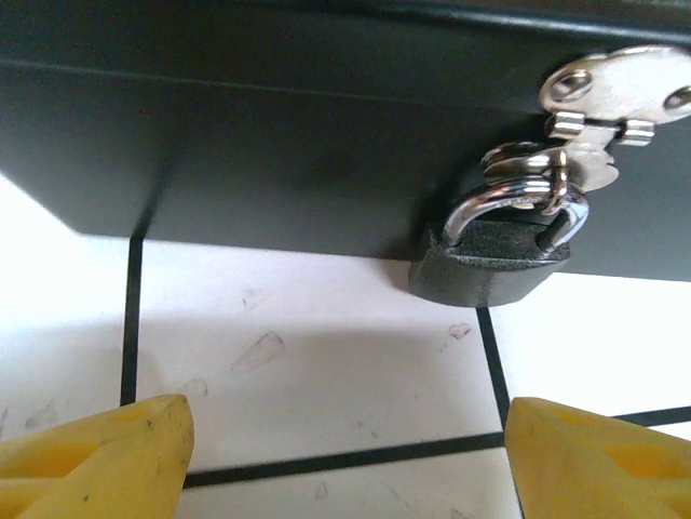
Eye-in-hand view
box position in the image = (271, 130)
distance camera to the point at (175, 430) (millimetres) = 85
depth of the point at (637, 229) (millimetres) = 101
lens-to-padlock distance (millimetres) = 96
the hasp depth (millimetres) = 57
